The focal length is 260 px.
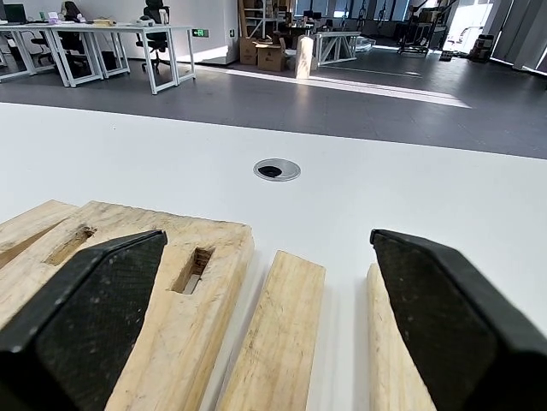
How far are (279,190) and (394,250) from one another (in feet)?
0.70

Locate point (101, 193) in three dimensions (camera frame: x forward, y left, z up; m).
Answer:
(0.274, 0.179, 0.030)

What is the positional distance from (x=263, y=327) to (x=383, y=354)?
0.206ft

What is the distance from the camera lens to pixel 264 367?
0.410ft

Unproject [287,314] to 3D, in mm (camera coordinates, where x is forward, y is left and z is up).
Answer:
(147, -9, -53)

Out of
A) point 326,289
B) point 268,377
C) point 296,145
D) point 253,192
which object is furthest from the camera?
point 296,145

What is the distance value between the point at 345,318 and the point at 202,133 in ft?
1.16

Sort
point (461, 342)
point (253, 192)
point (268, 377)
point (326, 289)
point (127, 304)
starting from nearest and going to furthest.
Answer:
1. point (461, 342)
2. point (127, 304)
3. point (268, 377)
4. point (326, 289)
5. point (253, 192)

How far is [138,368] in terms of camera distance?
0.12 metres

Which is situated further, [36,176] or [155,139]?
[155,139]

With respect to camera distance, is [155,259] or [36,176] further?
[36,176]

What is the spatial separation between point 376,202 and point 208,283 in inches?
7.96

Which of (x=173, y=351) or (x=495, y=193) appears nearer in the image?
(x=173, y=351)

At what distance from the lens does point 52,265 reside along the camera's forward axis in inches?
6.47

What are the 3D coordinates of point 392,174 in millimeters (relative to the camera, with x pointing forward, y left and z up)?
(328, -153, 59)

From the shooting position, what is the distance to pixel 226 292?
154 millimetres

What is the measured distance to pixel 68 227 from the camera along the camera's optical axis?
19.1cm

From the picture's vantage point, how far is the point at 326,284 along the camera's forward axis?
191 millimetres

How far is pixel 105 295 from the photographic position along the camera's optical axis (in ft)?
0.22

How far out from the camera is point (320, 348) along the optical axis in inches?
6.09

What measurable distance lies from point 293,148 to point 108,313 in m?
0.34

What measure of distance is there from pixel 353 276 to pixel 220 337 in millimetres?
107

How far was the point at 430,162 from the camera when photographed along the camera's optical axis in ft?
1.17
